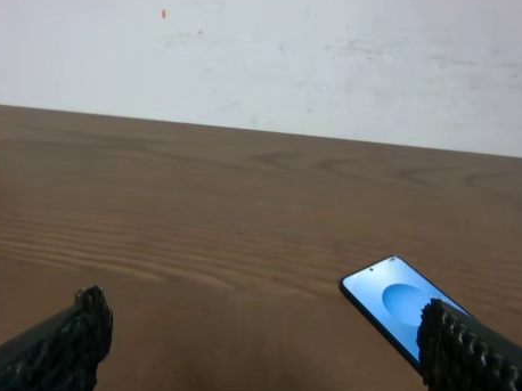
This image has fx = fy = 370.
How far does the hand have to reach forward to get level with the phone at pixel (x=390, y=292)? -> Roughly 17.6 cm
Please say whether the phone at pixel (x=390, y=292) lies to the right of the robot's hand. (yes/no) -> Yes
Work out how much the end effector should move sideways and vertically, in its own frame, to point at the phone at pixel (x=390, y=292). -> Right by 10.8 cm / down by 14.4 cm
